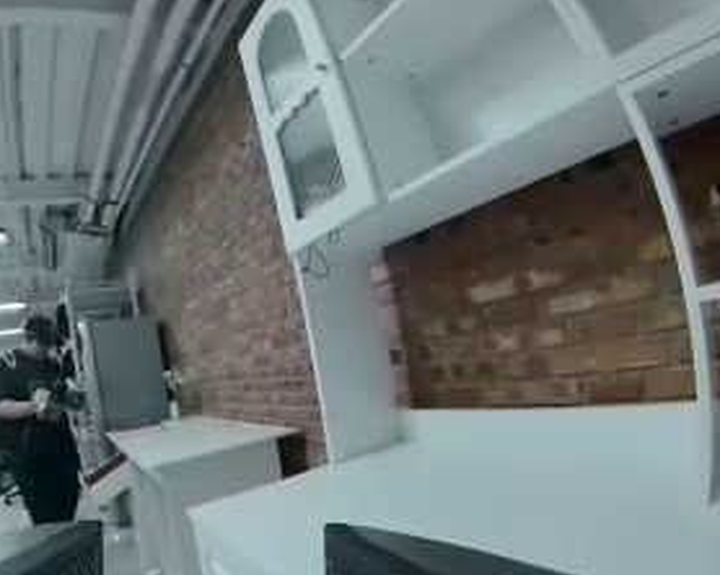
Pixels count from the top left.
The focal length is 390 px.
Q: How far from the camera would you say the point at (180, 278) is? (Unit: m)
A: 2.28 m
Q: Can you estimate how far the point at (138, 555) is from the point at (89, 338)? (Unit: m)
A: 1.43 m
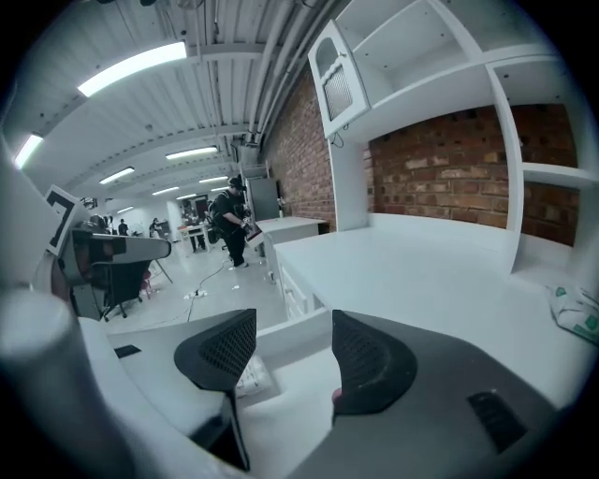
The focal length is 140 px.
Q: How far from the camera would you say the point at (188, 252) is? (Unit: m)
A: 3.55 m
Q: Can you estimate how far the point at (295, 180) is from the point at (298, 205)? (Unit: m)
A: 0.35 m
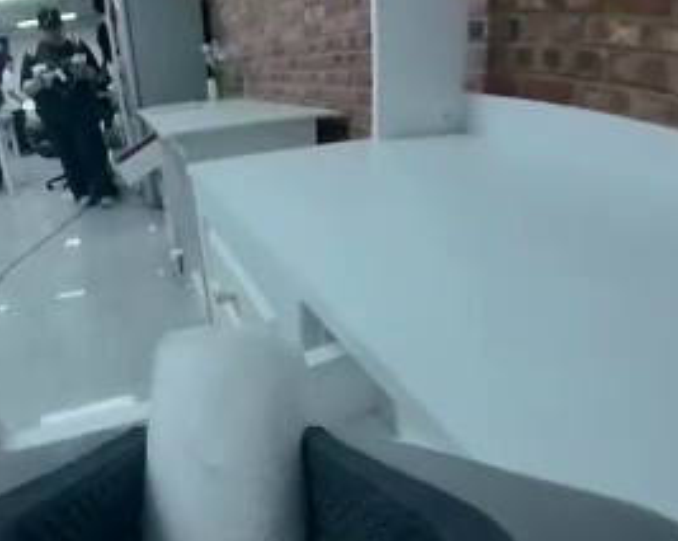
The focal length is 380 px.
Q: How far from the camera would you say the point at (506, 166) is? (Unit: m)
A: 0.55 m
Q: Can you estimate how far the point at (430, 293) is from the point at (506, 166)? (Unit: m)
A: 0.37 m
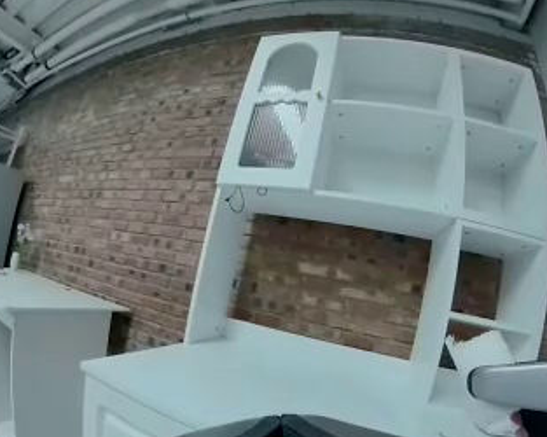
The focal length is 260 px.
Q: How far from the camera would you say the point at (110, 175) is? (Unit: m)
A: 1.46 m
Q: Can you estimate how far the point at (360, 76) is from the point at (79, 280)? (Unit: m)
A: 1.75 m
